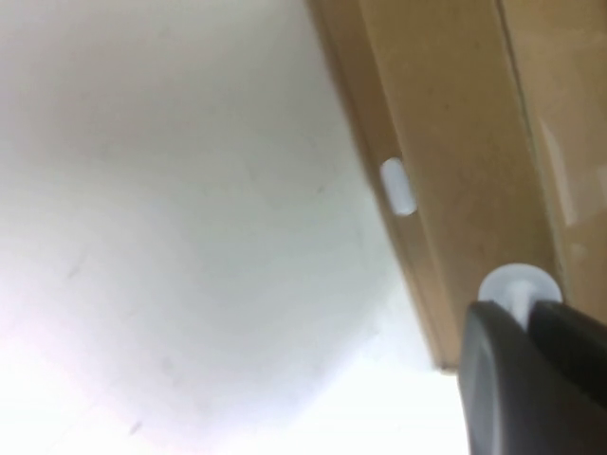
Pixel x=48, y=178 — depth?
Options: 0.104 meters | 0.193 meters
0.193 meters
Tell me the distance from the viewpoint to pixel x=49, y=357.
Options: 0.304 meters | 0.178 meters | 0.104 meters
0.178 meters
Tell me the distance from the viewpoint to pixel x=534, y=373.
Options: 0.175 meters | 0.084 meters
0.084 meters
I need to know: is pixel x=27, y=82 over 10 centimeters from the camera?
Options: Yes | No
Yes
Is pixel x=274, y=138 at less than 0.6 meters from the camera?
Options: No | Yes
Yes
